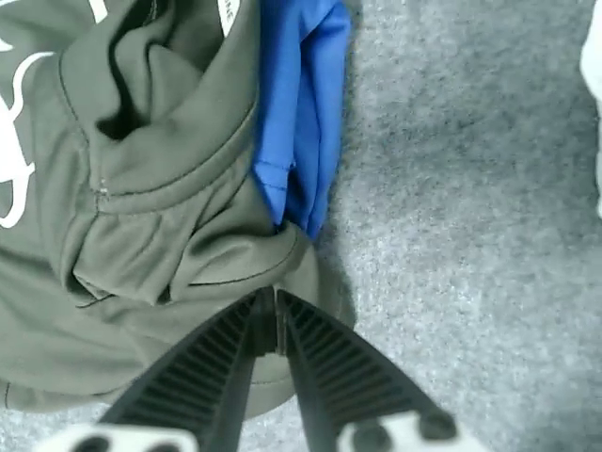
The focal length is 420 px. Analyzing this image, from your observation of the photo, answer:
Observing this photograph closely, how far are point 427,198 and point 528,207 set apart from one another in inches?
1.59

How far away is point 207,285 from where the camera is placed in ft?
0.477

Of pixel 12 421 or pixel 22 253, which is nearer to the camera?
pixel 22 253

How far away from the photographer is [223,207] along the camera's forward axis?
133 millimetres

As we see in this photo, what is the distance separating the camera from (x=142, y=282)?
0.130 meters

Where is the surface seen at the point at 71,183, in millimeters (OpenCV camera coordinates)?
(-75, -14, 140)

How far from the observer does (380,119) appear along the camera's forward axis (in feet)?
0.598

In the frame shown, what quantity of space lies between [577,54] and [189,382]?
0.181 metres

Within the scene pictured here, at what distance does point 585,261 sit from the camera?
0.578 ft

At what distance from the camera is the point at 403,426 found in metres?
0.075

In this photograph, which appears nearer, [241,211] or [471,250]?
[241,211]

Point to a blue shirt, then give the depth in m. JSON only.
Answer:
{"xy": [302, 121], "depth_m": 0.157}

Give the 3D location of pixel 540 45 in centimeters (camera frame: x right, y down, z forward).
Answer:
(9.4, -7.1, 16.6)

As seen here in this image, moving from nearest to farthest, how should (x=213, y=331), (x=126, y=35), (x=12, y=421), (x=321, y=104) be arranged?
(x=213, y=331) → (x=126, y=35) → (x=321, y=104) → (x=12, y=421)

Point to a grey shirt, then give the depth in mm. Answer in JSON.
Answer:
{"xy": [141, 188], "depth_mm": 120}

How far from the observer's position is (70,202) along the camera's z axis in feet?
0.467

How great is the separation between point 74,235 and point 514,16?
0.588 feet

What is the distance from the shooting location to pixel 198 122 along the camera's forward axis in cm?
12.0

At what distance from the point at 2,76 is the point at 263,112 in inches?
3.79
